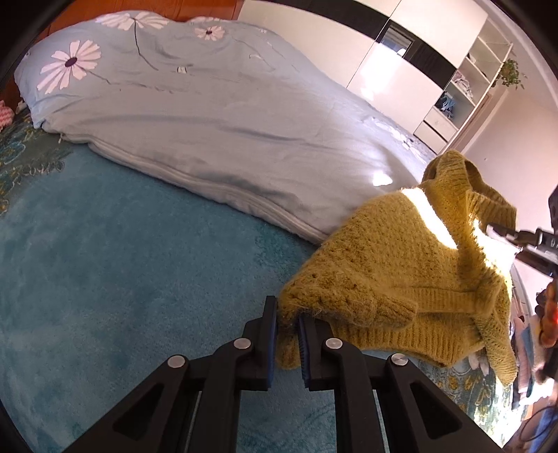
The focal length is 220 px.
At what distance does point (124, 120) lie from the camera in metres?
0.184

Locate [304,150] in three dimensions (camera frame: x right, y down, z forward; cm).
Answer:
(3.4, -14.2, 29.3)

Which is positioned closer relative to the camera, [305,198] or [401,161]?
[305,198]

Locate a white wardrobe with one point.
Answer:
(401, 69)

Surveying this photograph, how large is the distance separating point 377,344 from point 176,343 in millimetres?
133

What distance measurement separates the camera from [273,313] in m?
0.101

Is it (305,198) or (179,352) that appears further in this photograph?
(305,198)

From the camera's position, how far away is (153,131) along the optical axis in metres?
0.192

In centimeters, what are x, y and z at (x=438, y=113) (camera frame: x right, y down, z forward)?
(131.1, -112.1, 118.7)

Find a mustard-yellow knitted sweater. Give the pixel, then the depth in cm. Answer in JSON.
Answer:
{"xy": [383, 261], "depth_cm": 14.4}

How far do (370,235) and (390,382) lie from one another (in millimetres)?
117

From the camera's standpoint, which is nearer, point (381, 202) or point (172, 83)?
point (381, 202)

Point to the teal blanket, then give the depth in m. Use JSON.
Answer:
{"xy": [105, 261], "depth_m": 0.119}

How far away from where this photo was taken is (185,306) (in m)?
0.129

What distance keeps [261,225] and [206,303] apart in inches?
3.39

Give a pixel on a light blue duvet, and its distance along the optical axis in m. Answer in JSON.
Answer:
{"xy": [209, 114], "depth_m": 0.264}

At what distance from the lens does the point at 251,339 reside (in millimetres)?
82

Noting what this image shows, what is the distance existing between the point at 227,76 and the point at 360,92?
1350mm

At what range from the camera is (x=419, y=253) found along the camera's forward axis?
6.30 inches

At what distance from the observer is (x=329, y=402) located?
0.120 metres

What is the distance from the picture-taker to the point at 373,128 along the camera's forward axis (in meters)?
0.599
